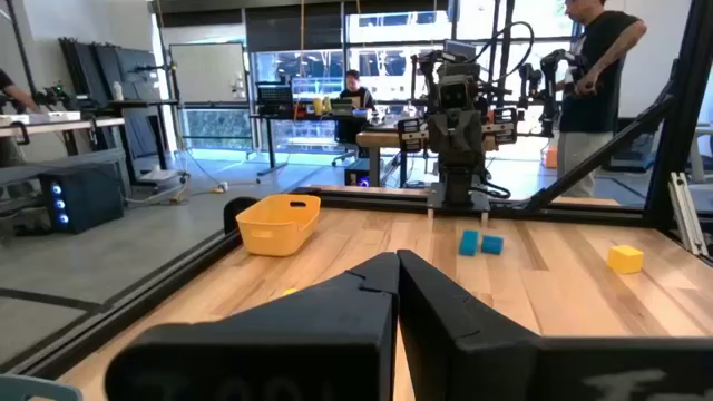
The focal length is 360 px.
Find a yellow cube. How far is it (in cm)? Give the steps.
Pixel: (625, 262)
Edges: (625, 245), (625, 273)
Size in the image = 273 − 245 = 28 px
Actual size ≈ 4.0 cm
Depth = focal length × actual size / size in the image = 360 × 4.0 / 28 = 51.4 cm
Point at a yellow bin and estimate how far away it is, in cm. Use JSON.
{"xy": [269, 235], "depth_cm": 55.3}
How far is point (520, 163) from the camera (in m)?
4.18
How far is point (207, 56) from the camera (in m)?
4.91
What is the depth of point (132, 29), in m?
4.63
